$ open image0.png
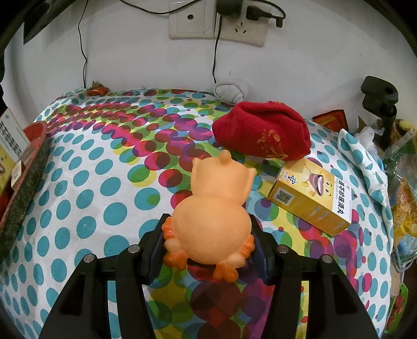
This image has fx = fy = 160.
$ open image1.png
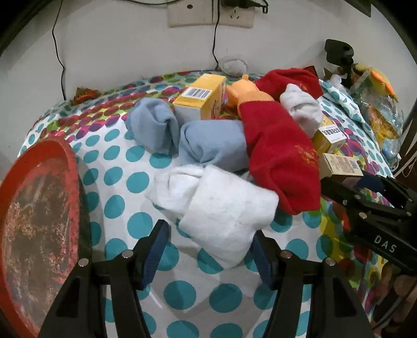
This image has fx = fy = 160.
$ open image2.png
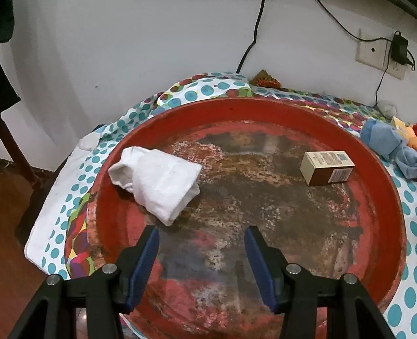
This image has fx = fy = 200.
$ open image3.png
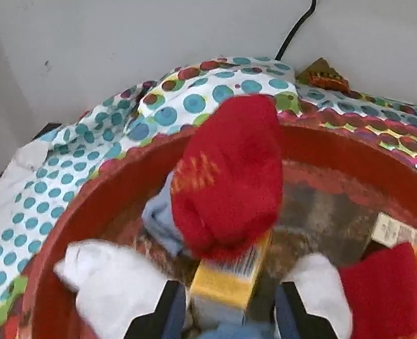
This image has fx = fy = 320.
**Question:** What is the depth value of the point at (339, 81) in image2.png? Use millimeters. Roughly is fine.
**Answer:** Its depth is about 389 millimeters.

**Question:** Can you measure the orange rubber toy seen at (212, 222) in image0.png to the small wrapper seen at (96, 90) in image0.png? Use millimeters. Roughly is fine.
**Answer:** 433 millimeters or so.

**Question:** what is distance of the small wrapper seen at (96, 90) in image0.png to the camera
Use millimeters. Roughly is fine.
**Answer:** It's roughly 295 millimeters from the lens.

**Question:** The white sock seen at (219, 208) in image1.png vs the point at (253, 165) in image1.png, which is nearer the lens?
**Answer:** Closer: the white sock seen at (219, 208) in image1.png

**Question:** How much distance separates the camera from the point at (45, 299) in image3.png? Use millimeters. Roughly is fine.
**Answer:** 159 millimeters or so.

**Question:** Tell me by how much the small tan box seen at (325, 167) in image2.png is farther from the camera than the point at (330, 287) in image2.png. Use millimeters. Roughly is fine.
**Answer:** 128 millimeters.

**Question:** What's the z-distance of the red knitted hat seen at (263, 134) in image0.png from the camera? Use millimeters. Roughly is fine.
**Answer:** 127 millimeters, roughly.

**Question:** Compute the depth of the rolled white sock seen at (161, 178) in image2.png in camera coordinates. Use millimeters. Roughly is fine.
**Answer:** It's 163 millimeters away.

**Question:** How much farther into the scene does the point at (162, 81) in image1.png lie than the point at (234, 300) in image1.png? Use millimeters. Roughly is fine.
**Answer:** Looks like 175 millimeters.

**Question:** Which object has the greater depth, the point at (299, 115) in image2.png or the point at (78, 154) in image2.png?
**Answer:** It's the point at (78, 154) in image2.png.

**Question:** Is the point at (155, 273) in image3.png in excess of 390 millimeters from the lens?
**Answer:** no

